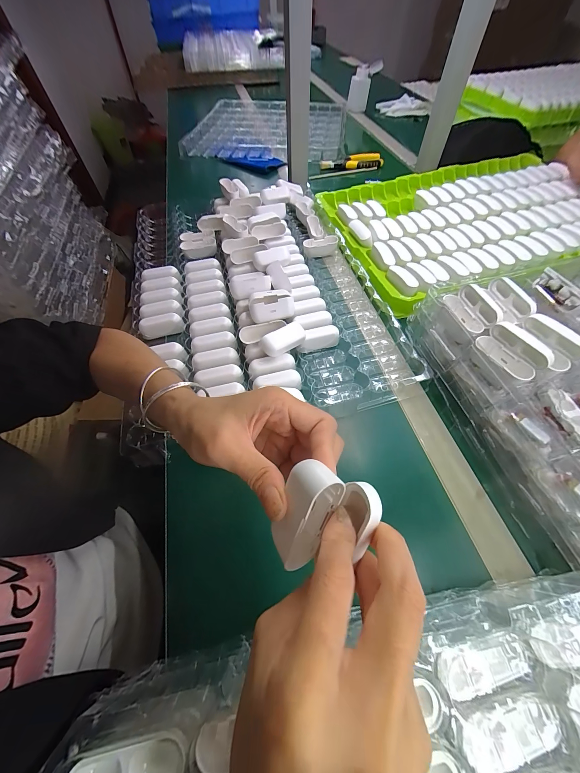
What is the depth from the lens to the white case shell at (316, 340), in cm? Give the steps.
Opposite edges: (297, 348), (339, 338)
Actual size parallel to the image plane ≈ 6.4 cm
Size in the image = √((339 − 297)² + (348 − 338)²) = 43 px
Focal length ≈ 280 px
Depth = focal length × actual size ÷ size in the image = 280 × 6.4 ÷ 43 = 41.7 cm
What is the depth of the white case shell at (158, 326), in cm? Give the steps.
Opposite edges: (138, 331), (183, 320)
Actual size parallel to the image plane ≈ 7.2 cm
Size in the image = √((183 − 138)² + (331 − 320)²) = 46 px
Depth = focal length × actual size ÷ size in the image = 280 × 7.2 ÷ 46 = 43.8 cm
